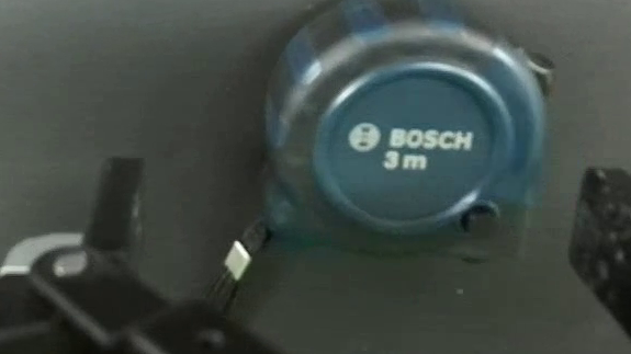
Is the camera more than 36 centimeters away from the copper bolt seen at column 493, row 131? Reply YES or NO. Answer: This image doesn't seem to have a copper bolt in it.
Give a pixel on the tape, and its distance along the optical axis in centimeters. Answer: column 407, row 129, 18.1 centimeters
